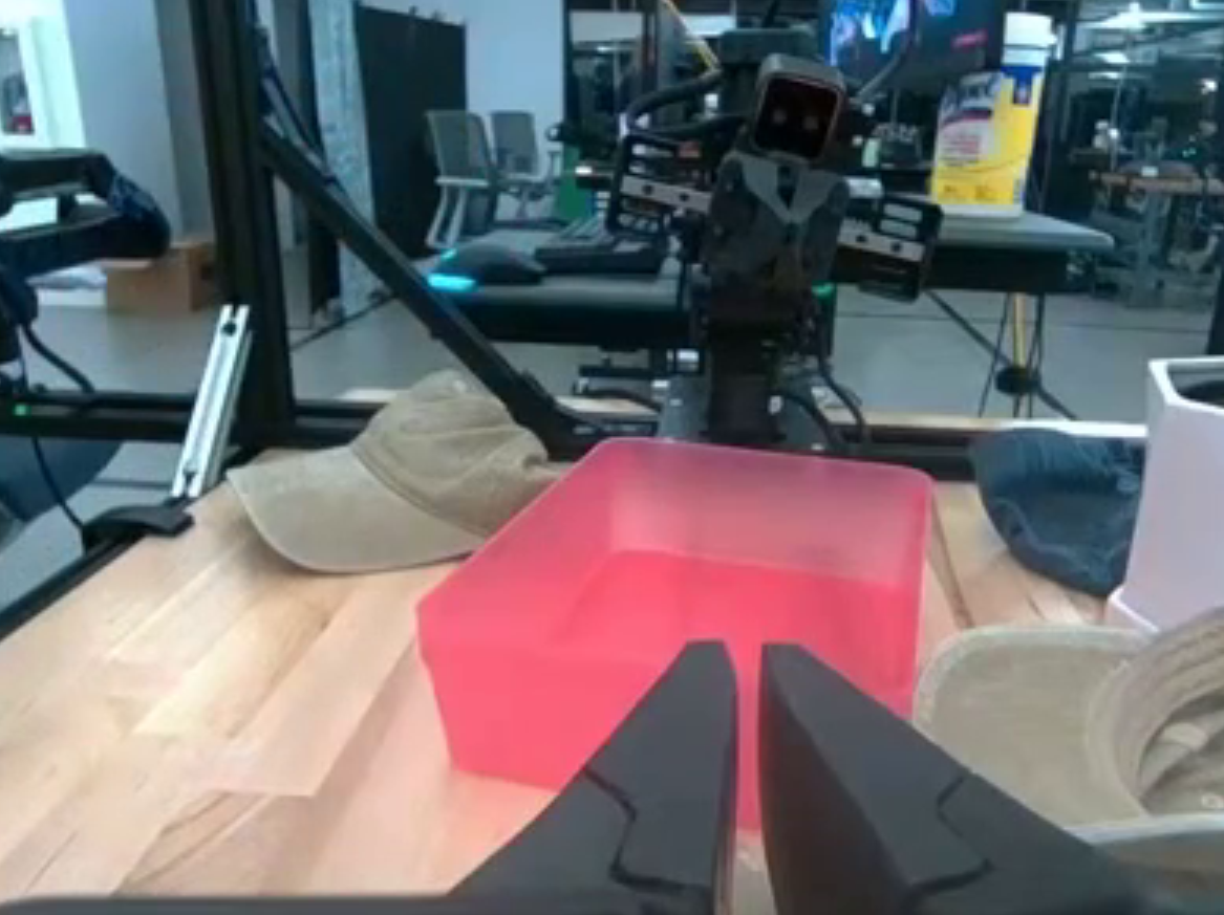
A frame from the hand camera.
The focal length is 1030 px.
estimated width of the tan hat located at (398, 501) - 4 inches
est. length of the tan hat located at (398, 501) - 6 inches
